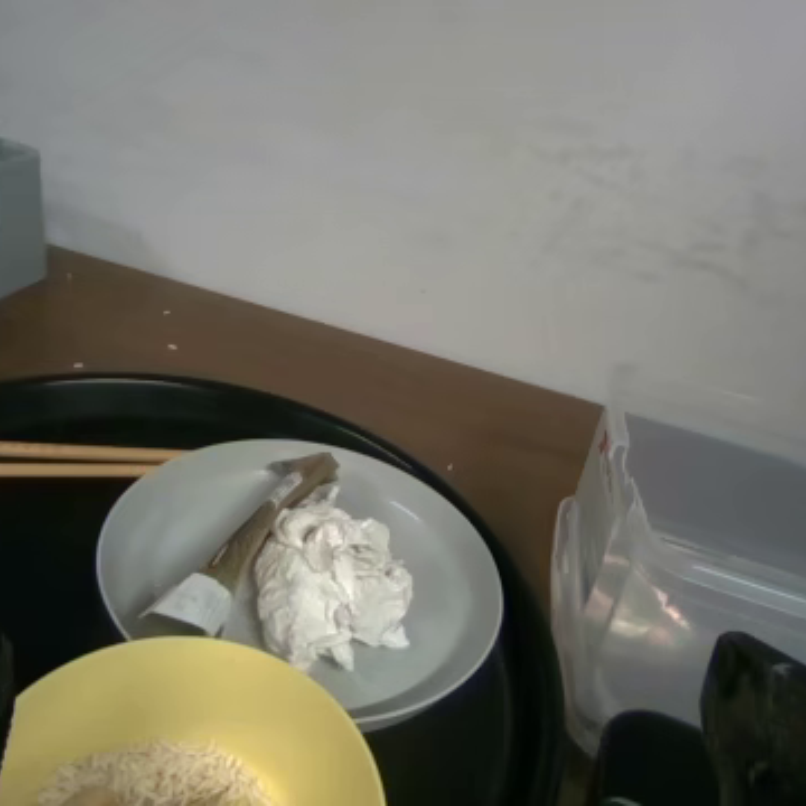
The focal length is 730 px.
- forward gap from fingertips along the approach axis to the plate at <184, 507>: 9.6 inches
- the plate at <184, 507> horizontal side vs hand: left
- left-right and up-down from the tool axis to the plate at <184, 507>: 3.5 inches left, 5.2 inches down
